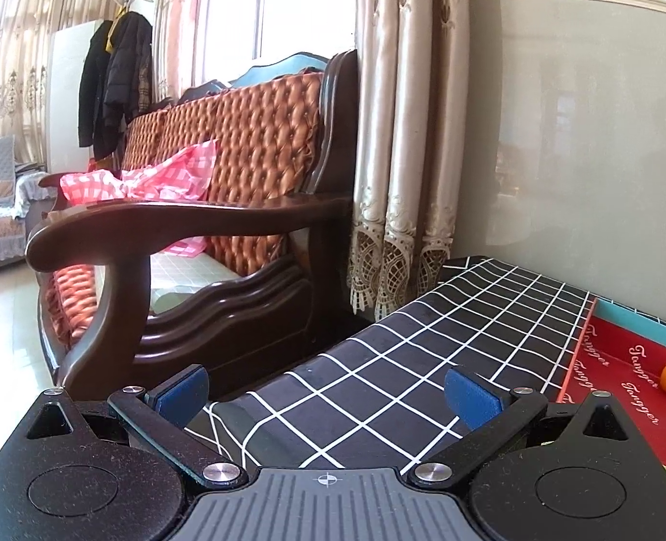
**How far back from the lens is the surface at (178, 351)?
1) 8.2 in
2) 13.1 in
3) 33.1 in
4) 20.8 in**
4

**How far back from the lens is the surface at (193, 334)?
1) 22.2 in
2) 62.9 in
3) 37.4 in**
1

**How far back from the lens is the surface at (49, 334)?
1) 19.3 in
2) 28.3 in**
1

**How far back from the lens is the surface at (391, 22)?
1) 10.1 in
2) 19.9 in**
2

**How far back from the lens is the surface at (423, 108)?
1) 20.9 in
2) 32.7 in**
1

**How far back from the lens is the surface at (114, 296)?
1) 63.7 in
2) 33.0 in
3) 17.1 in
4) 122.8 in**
3

